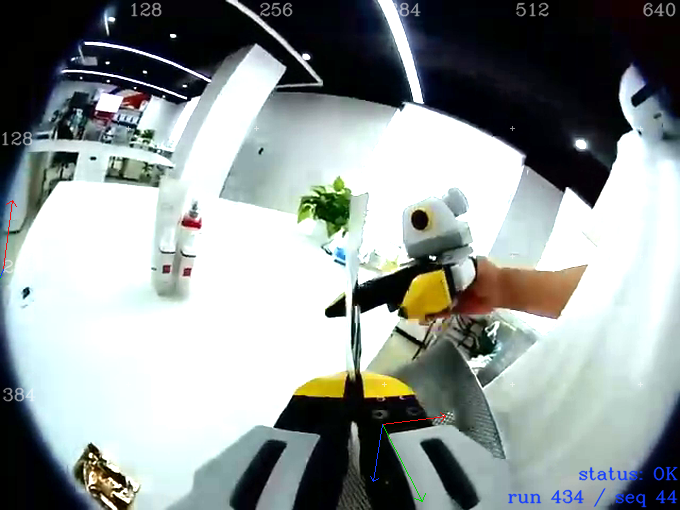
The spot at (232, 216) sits 0.9 m from the camera.
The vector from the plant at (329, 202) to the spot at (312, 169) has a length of 1.8 m.
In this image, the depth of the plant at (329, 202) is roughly 1.1 m.
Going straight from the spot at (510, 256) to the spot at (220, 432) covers 2.7 m.
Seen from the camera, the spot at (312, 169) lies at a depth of 2.7 m.
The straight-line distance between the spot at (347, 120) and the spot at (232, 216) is 2.4 m.
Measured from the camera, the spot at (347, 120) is 2.5 m away.
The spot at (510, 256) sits 2.0 m from the camera.
